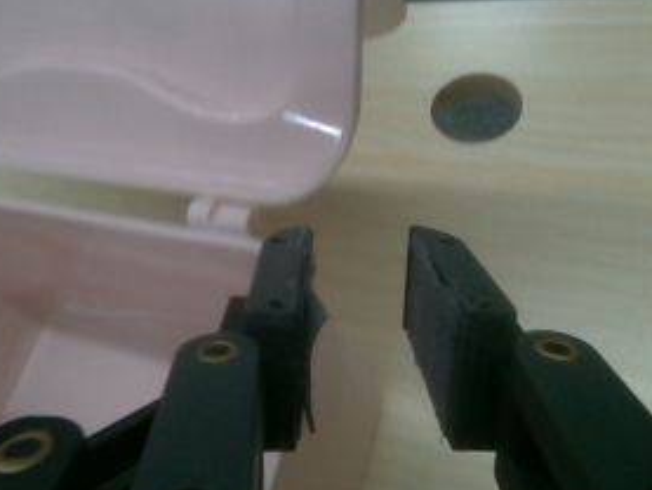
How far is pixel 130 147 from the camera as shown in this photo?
185mm

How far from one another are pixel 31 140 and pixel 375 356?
0.177 m

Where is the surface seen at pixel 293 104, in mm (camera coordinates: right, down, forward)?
(-11, -47, 170)

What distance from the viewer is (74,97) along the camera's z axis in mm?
188

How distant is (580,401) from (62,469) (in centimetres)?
5.8

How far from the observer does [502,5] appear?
32.1 cm

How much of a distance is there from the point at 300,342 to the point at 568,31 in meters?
0.302

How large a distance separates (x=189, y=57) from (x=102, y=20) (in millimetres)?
37

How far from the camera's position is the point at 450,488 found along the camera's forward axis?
0.724 ft

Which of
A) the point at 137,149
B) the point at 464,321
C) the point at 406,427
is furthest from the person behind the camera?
the point at 406,427

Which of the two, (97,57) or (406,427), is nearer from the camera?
(97,57)

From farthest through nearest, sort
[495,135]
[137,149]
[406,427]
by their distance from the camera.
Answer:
1. [495,135]
2. [406,427]
3. [137,149]

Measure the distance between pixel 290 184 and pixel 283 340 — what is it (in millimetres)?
102

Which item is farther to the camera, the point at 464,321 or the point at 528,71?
the point at 528,71

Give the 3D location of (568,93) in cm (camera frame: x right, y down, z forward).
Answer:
(13.4, -8.4, 28.4)

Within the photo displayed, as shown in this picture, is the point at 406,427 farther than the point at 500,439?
Yes

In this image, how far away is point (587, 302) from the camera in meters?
0.237

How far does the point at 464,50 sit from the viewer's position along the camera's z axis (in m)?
0.314

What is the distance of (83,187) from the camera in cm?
34.9

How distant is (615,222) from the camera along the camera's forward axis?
248mm

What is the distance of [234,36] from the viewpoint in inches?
6.81

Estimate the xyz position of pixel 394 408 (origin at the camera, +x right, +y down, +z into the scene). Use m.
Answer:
(0.031, 0.076, 0.239)

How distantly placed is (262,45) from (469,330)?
0.132 meters
